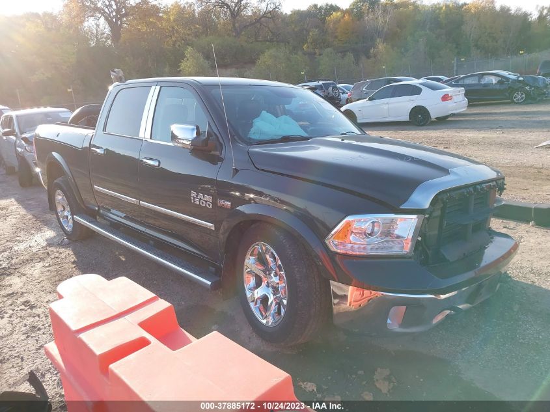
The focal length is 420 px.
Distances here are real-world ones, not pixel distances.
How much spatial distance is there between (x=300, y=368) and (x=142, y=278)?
2.22 m

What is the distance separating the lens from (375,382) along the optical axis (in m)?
2.60

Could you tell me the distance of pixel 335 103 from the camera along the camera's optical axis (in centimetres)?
2308

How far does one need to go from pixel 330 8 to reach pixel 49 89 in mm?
49874

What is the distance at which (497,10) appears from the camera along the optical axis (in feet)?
198

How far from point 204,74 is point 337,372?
35706mm

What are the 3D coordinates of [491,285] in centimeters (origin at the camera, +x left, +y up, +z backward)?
(-143, -52, -276)

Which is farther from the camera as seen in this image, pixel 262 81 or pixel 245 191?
pixel 262 81

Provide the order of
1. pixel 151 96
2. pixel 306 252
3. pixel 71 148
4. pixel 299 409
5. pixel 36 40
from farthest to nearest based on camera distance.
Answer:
pixel 36 40
pixel 71 148
pixel 151 96
pixel 306 252
pixel 299 409

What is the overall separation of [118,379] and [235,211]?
5.05 feet

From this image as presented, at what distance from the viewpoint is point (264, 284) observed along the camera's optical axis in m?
2.95

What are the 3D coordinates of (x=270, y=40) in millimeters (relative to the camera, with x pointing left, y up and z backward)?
(652, 23660, -59906)

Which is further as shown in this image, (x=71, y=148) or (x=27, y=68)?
(x=27, y=68)

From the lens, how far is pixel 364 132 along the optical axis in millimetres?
4121

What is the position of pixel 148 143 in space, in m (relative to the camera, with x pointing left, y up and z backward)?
(1.16, 0.57, -3.83)

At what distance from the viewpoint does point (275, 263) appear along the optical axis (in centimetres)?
282

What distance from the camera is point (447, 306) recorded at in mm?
2377

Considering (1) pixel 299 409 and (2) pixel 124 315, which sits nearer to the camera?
(1) pixel 299 409

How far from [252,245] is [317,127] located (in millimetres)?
1361

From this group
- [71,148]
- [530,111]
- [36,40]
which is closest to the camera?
[71,148]

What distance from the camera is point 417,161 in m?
2.79

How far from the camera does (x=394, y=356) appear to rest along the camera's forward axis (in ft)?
9.37

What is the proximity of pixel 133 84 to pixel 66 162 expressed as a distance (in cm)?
163
